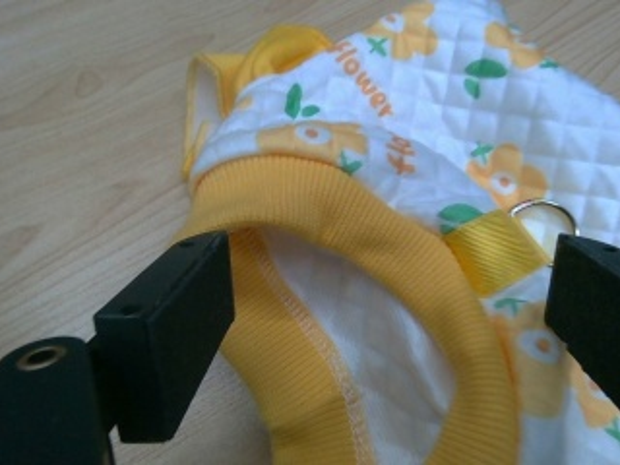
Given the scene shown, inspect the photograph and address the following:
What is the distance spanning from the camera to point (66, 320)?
0.476 feet

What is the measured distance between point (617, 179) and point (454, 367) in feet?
0.282

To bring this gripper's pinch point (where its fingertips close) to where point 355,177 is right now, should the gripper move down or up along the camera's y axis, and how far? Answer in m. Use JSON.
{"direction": "up", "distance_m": 0.022}

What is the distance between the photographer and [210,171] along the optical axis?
4.16 inches

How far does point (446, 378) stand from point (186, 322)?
0.206ft

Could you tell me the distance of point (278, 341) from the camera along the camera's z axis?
119 mm

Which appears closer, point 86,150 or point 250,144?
point 250,144

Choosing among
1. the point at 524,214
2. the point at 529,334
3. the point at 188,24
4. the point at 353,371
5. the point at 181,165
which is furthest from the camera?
the point at 188,24

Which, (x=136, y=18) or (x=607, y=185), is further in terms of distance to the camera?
(x=136, y=18)

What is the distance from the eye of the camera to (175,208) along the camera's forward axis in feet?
0.530

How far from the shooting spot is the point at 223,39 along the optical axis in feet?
0.651

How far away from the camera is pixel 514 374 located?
0.273 ft

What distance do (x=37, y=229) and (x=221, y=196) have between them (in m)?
0.099

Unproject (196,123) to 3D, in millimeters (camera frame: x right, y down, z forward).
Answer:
(-46, -45, 176)

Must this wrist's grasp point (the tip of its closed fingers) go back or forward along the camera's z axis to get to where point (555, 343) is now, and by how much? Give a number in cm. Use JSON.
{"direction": "back", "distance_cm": 3.1}

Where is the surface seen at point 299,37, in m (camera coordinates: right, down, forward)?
(-0.004, -0.073, 0.157)

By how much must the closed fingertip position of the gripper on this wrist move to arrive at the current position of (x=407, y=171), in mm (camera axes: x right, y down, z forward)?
(7, -25, 4)

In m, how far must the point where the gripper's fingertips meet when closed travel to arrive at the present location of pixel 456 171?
0.035

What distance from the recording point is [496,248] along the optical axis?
10.5 centimetres

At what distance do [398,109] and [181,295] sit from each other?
10.4 centimetres

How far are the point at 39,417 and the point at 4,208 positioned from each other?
0.141m

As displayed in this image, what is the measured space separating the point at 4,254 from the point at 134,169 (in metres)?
0.052

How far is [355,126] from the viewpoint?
12.1 cm

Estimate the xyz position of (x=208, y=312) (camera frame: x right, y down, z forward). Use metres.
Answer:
(-0.019, 0.016, 0.083)

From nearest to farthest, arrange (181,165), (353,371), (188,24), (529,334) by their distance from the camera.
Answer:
1. (529,334)
2. (353,371)
3. (181,165)
4. (188,24)

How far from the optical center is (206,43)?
198 mm
